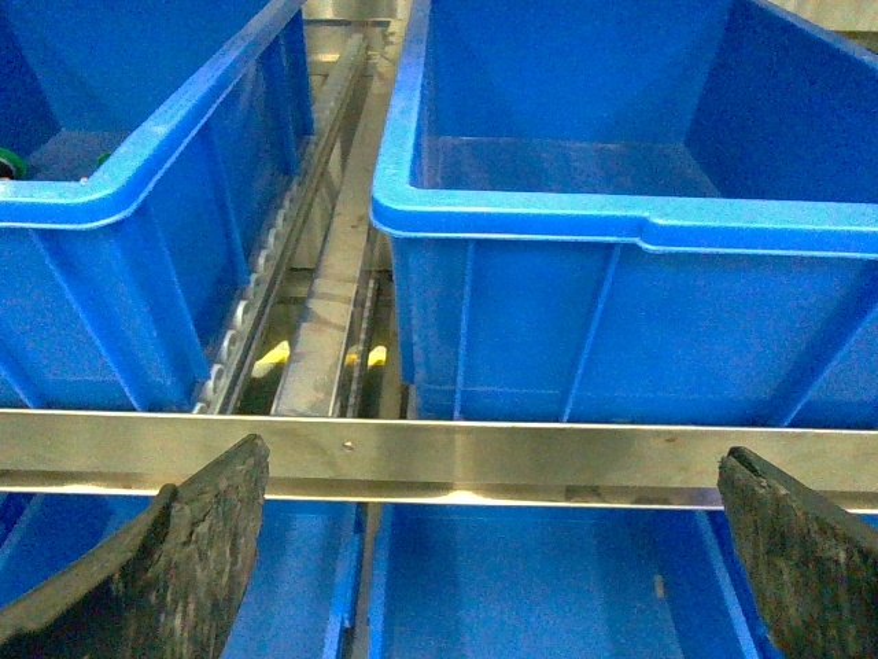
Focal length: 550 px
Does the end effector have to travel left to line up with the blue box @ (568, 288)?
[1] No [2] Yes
1

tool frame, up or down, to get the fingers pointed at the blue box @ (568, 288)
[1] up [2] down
2

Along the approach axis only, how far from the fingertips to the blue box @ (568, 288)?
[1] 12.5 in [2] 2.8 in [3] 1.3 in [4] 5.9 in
4

